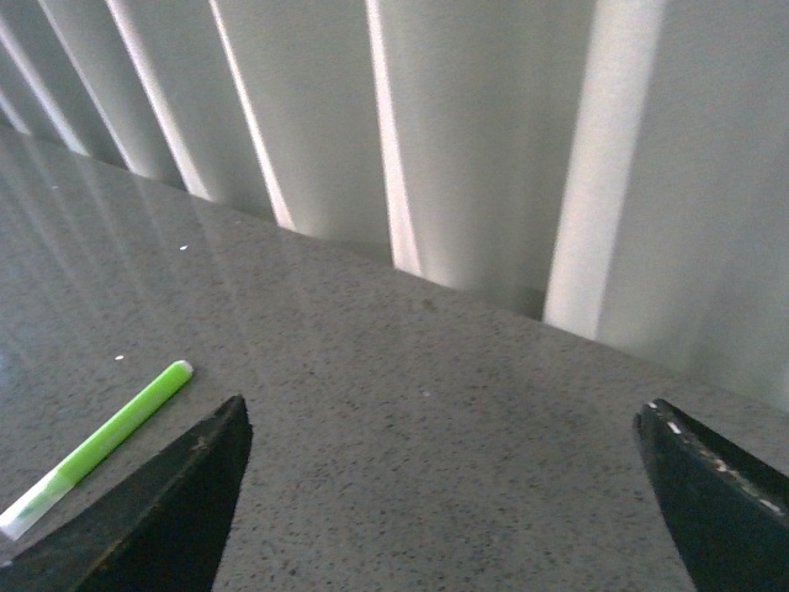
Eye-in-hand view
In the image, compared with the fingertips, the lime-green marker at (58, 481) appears lower.
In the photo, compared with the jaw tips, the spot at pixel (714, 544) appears lower.
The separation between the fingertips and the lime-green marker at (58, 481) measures 29.3 cm.
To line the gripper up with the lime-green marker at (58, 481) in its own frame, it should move 20.8 cm left and 16.7 cm down.
